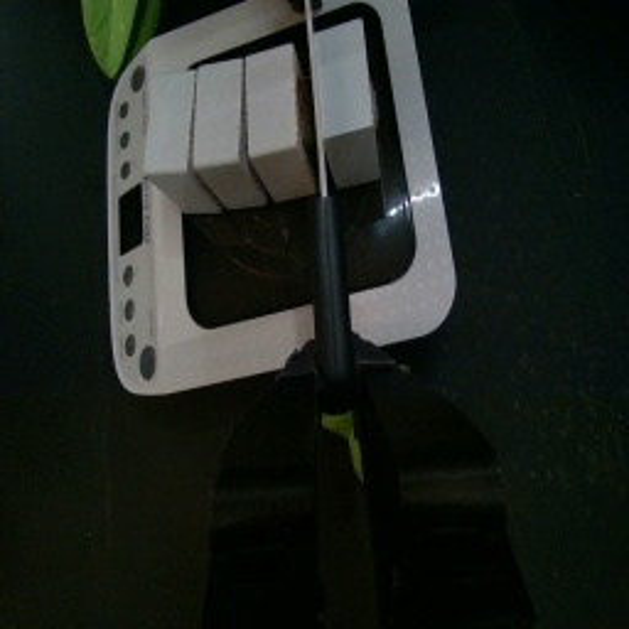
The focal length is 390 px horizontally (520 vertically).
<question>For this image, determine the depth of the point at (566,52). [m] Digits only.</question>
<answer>0.195</answer>
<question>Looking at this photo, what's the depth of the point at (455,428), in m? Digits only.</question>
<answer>0.084</answer>
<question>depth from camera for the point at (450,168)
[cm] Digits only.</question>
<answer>19.8</answer>
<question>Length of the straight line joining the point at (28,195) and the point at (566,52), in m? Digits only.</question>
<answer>0.330</answer>
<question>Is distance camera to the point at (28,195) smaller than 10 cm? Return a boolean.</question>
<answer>false</answer>
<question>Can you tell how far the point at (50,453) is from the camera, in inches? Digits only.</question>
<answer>8.7</answer>
